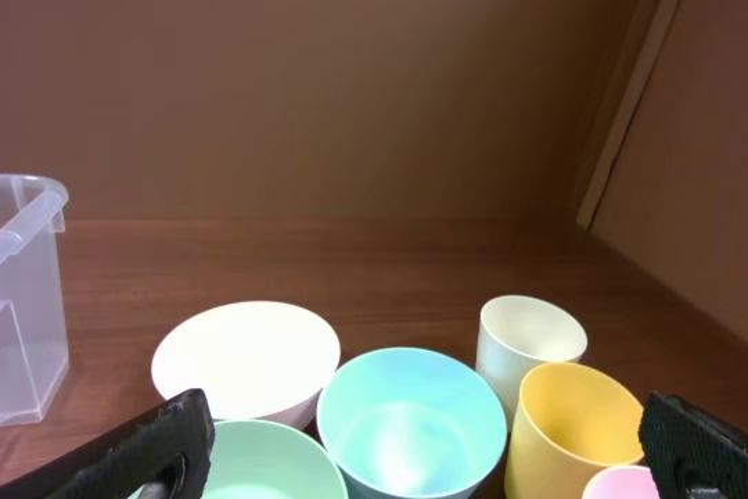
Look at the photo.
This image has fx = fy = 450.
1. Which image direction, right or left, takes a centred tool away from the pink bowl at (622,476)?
left
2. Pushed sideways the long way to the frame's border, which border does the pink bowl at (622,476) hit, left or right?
left
